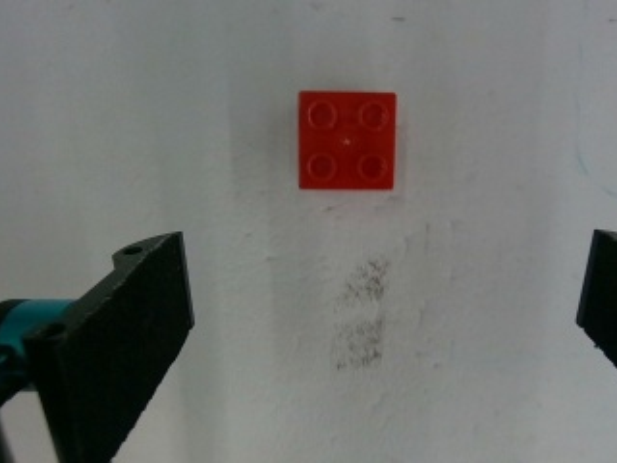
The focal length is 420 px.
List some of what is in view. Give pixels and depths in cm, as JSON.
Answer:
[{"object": "red brick", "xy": [346, 139], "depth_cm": 13.3}]

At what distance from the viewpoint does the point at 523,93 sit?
16.8cm

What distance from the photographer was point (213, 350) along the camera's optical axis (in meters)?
0.19

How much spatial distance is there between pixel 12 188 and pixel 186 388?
114mm

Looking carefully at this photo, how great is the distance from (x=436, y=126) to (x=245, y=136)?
0.08 m

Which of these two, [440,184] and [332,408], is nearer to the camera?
[440,184]

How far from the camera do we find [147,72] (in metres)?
0.17

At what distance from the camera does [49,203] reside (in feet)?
0.60

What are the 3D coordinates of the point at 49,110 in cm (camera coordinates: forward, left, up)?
(17.6, 10.4, 4.9)

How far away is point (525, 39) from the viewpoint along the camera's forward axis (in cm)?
16.4

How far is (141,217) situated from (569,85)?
18.8cm

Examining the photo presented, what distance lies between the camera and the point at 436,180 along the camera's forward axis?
6.91 inches

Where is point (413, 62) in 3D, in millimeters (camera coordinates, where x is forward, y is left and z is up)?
(167, -43, 69)

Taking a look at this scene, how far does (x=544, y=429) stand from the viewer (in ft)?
0.65

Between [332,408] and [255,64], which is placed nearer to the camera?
[255,64]

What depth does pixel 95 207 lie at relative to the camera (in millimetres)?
183

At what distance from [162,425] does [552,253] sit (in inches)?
7.74
